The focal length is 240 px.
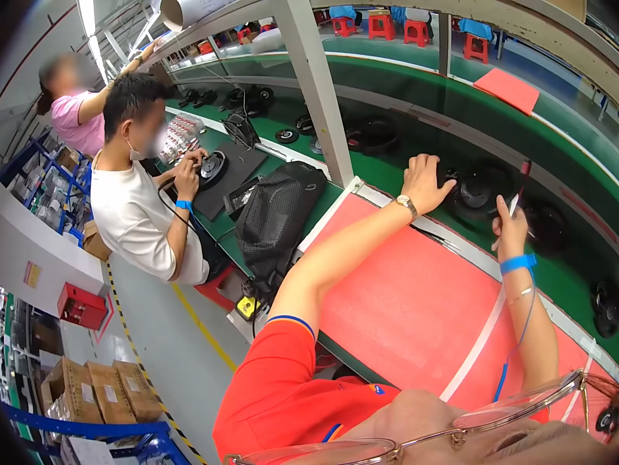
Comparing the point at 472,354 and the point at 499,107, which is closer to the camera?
the point at 472,354

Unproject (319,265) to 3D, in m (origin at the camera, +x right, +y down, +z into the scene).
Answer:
(0.013, 0.048, 0.337)

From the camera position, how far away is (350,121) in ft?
2.090

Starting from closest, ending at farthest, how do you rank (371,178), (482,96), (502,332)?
(502,332) < (371,178) < (482,96)

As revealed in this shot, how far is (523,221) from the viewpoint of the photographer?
288 millimetres

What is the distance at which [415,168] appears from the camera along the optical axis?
0.411m

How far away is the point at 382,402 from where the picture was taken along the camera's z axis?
0.236 meters

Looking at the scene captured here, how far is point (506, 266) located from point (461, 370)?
0.645 ft

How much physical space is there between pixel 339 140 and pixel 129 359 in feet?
6.999

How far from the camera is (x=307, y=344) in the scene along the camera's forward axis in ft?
0.876

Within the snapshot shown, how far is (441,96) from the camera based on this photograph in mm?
792

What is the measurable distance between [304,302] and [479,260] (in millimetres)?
352

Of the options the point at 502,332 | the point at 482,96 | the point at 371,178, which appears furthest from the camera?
the point at 482,96

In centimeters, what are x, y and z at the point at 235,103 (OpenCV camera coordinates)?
(-35.6, -60.9, 96.7)

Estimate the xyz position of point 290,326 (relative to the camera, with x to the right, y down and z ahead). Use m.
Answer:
(-0.024, 0.113, 0.271)

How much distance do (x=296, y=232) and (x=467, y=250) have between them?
14.07 inches

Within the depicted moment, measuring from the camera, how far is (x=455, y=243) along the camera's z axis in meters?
0.412

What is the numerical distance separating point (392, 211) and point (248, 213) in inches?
10.76

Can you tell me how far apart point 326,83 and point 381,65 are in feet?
2.685

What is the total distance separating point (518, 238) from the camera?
28.2 cm

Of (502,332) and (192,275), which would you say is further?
(192,275)

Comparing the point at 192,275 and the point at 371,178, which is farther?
the point at 192,275

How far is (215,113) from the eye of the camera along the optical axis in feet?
3.432
